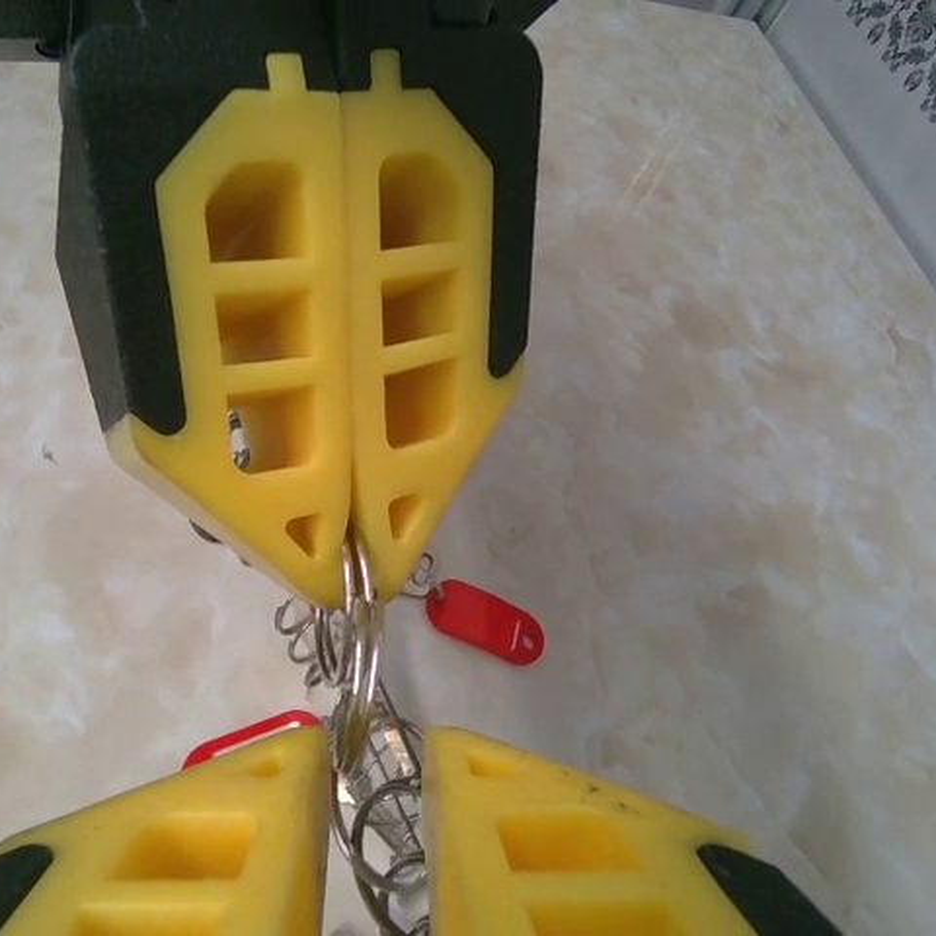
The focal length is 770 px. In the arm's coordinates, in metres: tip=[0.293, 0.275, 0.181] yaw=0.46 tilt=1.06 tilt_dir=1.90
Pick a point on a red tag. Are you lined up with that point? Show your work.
Red tag: at (467, 613)
Where the gripper would land if lowered vertically: (241, 899)
Offset right in the picture ≈ 0.074 m
Offset up in the picture ≈ 0.095 m
Picture right, in the arm's axes = (cos(yaw), sin(yaw)) = (cos(0.46), sin(0.46)) = (0.896, 0.444)
Picture up, in the arm's axes = (-sin(yaw), cos(yaw)) = (-0.444, 0.896)
Move = offset right × picture right + offset up × picture up = 0.074 × (0.896, 0.444) + 0.095 × (-0.444, 0.896) = (0.024, 0.118) m
Goal = tip + move = (0.293, 0.275) + (0.024, 0.118) = (0.317, 0.393) m
Distance to move = √(0.024² + 0.118²) = 0.120 m
Lined up (within 0.02 m)? 0.120 ≥ 0.02, so no
